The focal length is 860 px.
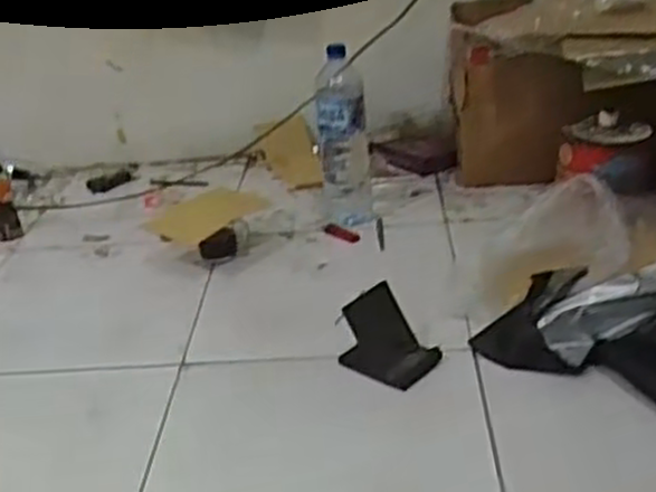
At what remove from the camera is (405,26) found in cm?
198.9

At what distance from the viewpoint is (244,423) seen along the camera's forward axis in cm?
114.4

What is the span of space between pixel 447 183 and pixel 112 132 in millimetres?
786

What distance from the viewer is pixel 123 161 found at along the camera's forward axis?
199.4 cm

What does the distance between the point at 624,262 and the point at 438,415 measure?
360 mm

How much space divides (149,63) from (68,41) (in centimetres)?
18.4

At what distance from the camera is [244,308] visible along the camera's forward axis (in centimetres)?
130.7

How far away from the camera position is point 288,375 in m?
1.16

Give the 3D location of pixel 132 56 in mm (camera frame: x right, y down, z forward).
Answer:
(-432, -419, 1888)

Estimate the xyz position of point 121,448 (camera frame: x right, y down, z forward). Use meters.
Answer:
(-0.270, 0.265, 1.115)

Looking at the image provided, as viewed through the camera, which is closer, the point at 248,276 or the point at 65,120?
the point at 248,276

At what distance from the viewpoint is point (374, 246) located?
4.920ft

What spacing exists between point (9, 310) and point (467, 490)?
75.6cm

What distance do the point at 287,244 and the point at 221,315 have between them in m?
0.25

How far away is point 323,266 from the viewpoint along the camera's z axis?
1.42 metres

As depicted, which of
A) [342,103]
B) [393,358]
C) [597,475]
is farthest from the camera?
[342,103]

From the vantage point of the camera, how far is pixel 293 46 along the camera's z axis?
181.8cm

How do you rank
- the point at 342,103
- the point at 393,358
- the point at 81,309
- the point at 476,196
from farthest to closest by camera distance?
the point at 476,196, the point at 342,103, the point at 81,309, the point at 393,358

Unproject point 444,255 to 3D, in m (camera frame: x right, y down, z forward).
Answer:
(0.189, 0.015, 1.412)

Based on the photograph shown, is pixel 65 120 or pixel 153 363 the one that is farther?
pixel 65 120

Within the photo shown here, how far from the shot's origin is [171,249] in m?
1.54

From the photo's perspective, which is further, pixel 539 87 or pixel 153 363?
pixel 539 87

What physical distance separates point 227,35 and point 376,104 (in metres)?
0.39
